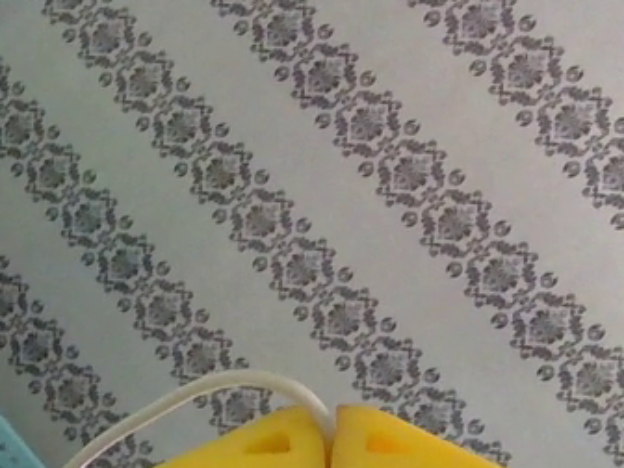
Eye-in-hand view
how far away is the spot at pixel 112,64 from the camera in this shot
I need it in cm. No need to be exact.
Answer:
71
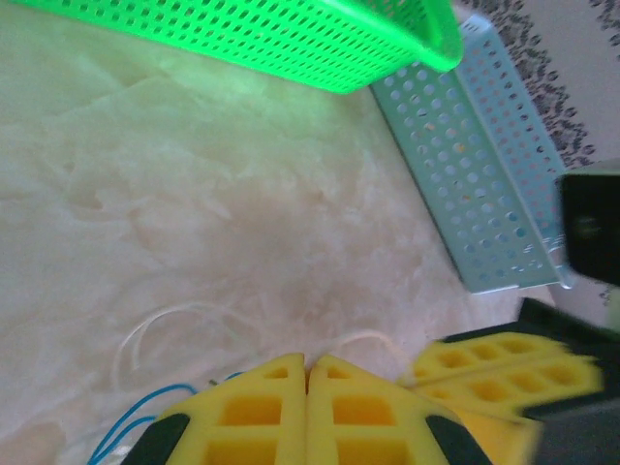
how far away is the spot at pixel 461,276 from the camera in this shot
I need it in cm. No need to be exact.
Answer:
37
